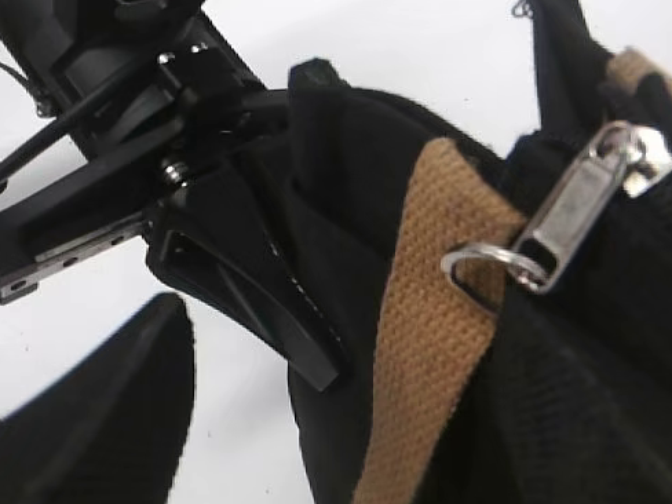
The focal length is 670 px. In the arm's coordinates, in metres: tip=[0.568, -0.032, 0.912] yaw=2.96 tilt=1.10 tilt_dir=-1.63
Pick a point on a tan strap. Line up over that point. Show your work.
Tan strap: at (428, 311)
Going straight down, the gripper lands at: (394, 445)
Gap right in the image ~ 0.012 m
Gap up in the image ~ 0.021 m
Image right, in the arm's axes = (cos(yaw), sin(yaw)) = (cos(2.96), sin(2.96)) = (-0.984, 0.181)
Image up, in the arm's axes = (-sin(yaw), cos(yaw)) = (-0.181, -0.984)
Move = gap right * image right + gap up * image up = 0.012 * (-0.984, 0.181) + 0.021 * (-0.181, -0.984) = (-0.016, -0.018) m
Target = tip + move = (0.568, -0.032) + (-0.016, -0.018) = (0.552, -0.050) m
Length of the move = sqrt((-0.016)**2 + (-0.018)**2) = 0.024 m
Already lined up (within 0.02 m)? 0.024 >= 0.02, so no
